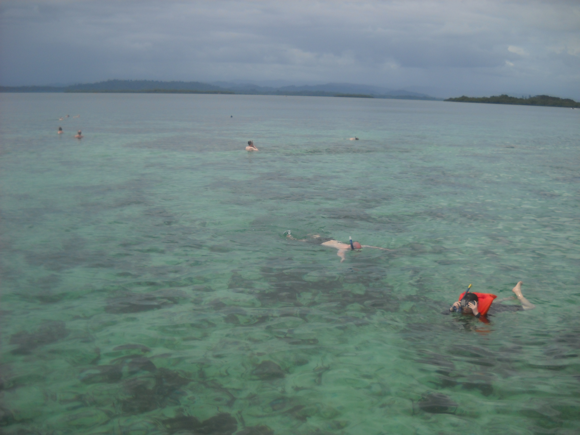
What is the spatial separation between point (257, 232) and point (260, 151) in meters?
21.0

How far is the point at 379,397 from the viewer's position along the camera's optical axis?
7.11 meters

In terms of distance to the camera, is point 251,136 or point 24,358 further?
point 251,136

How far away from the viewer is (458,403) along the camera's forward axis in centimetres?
682

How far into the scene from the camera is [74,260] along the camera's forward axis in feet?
40.1

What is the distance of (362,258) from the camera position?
1292cm

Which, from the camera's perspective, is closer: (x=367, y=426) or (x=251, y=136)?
(x=367, y=426)

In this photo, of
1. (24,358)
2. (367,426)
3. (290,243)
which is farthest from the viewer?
(290,243)

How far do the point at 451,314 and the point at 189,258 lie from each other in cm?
752

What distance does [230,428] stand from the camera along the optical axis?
20.4ft

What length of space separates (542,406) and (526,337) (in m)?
2.32

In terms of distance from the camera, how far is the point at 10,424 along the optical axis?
20.1ft

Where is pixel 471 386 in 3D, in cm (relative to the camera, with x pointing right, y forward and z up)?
(317, 720, -296)

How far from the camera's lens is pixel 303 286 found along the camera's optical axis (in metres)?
10.9

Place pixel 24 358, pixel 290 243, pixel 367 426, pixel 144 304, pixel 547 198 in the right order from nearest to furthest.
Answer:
pixel 367 426 → pixel 24 358 → pixel 144 304 → pixel 290 243 → pixel 547 198

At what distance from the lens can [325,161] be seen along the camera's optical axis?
101 ft

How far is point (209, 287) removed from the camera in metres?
10.8

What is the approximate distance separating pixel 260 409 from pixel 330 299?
4.11 m

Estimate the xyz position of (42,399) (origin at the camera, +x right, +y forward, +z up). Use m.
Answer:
(-4.03, 6.72, -2.97)

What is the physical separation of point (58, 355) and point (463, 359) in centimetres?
780

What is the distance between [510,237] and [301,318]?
9.91 metres

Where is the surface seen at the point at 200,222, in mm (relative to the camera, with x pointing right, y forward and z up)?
(-3509, 16250, -192)

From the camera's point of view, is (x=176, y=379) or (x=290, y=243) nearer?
(x=176, y=379)
